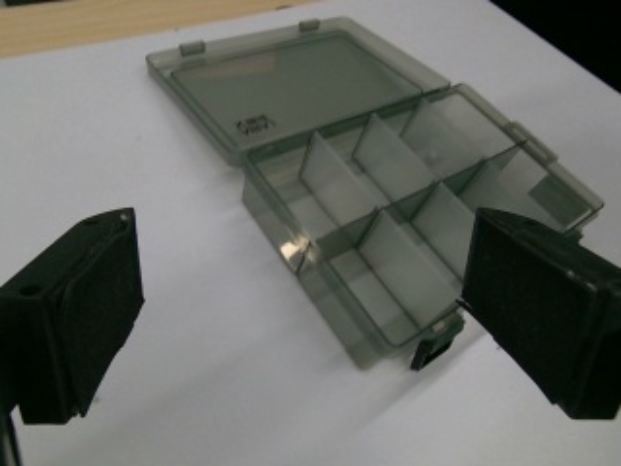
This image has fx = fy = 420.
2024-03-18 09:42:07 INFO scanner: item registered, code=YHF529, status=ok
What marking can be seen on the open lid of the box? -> There is some small dark lettering near one edge of the lid.
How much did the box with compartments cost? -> Can't tell from the photo.
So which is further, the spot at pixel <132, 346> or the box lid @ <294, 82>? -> box lid @ <294, 82>
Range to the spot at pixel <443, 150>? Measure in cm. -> 30.5
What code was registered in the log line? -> The registered code was YHF529.
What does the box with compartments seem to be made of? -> It seems to be made of see-through, grey-green plastic.
